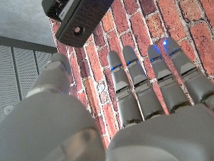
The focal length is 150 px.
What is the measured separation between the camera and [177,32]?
0.537 metres

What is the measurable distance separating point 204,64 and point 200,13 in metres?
0.170

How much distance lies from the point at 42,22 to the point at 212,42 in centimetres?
131.5

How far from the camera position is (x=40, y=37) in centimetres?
157.3

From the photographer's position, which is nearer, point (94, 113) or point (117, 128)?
point (117, 128)

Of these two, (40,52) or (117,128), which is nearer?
(117,128)

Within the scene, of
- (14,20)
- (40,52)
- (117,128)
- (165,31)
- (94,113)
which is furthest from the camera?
(40,52)

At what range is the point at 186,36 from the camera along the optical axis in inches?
20.44

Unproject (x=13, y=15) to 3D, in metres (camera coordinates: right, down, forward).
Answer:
(-0.677, -0.441, 1.226)

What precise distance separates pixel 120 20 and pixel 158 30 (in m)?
0.187

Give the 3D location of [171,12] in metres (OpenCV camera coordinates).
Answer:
(0.250, -0.241, 0.552)

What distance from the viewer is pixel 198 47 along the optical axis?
0.494 metres

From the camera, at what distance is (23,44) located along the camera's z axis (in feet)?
5.051

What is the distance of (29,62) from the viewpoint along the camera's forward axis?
4.991ft

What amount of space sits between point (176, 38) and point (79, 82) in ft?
1.701

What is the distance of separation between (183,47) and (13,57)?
4.630 feet

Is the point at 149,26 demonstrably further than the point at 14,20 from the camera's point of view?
No

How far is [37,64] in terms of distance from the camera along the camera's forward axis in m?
1.574

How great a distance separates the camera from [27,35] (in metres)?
1.481

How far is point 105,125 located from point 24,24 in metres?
1.090

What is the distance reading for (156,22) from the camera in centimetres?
58.5

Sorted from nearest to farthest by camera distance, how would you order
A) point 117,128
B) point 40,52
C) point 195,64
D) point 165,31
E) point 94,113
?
point 195,64 → point 165,31 → point 117,128 → point 94,113 → point 40,52

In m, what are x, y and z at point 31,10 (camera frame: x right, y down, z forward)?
(-0.550, -0.480, 1.213)
